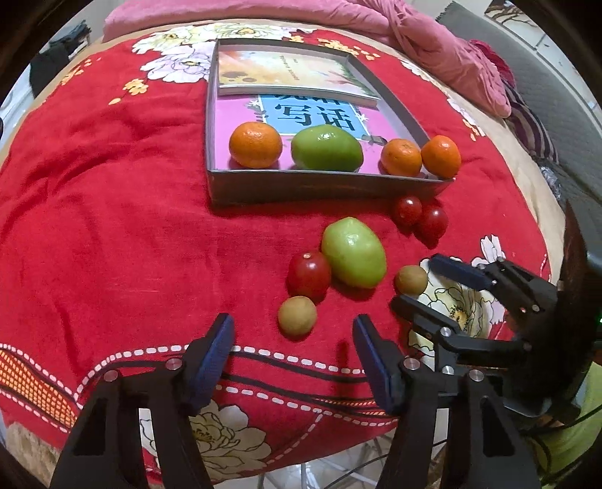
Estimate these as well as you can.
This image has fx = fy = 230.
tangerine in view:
Yes
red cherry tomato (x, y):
(309, 275)
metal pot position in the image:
Can't see any metal pot
